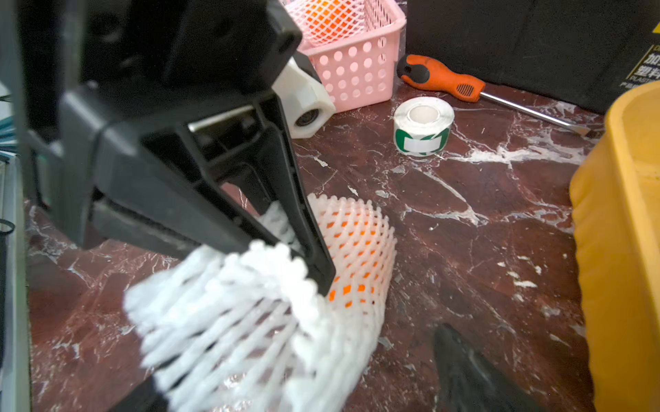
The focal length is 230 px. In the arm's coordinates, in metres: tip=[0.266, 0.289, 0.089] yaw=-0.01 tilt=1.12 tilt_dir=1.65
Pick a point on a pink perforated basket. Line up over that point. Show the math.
Pink perforated basket: pixel (354, 63)
Where the gripper would land: (345, 357)
Gap right in the image ~ 0.027 m
Gap up in the image ~ 0.237 m
Image right, in the arm's axes = (cos(yaw), sin(yaw)) = (cos(-0.01), sin(-0.01)) = (1.000, -0.010)
Image up, in the arm's axes = (-sin(yaw), cos(yaw)) = (0.010, 1.000)
Move = gap right * image right + gap up * image up = 0.027 * (1.000, -0.010) + 0.237 * (0.010, 1.000) = (0.029, 0.237) m
Goal = tip + move = (0.266, 0.289) + (0.029, 0.237) = (0.295, 0.526) m
Distance to move = sqrt(0.029**2 + 0.237**2) = 0.239 m
Already lined up (within 0.02 m)? 0.239 >= 0.02, so no
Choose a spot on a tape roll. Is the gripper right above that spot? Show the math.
Tape roll: pixel (425, 115)
Where the gripper would land: (345, 357)
Gap right in the image ~ 0.090 m
Gap up in the image ~ 0.187 m
Image right, in the arm's axes = (cos(yaw), sin(yaw)) = (cos(-0.01), sin(-0.01)) = (1.000, -0.010)
Image up, in the arm's axes = (-sin(yaw), cos(yaw)) = (0.010, 1.000)
Move = gap right * image right + gap up * image up = 0.090 * (1.000, -0.010) + 0.187 * (0.010, 1.000) = (0.092, 0.186) m
Goal = tip + move = (0.266, 0.289) + (0.092, 0.186) = (0.358, 0.475) m
Distance to move = sqrt(0.092**2 + 0.186**2) = 0.208 m
Lined up (within 0.02 m)? 0.208 >= 0.02, so no
